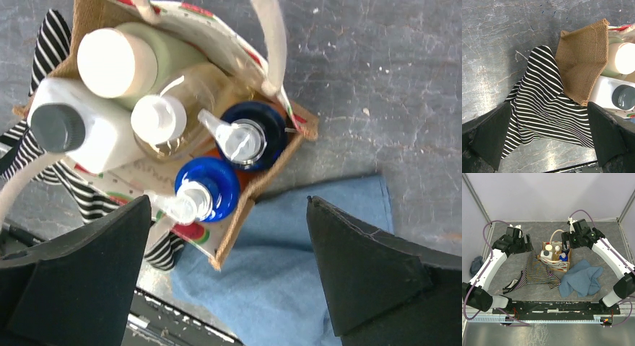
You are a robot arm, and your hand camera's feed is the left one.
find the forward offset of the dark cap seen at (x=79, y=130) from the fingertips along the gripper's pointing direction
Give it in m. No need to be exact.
0.07
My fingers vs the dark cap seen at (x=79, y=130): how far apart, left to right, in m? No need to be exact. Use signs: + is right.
-0.11
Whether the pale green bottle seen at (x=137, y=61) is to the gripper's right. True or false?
false
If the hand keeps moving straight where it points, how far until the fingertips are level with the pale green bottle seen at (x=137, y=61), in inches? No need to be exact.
4
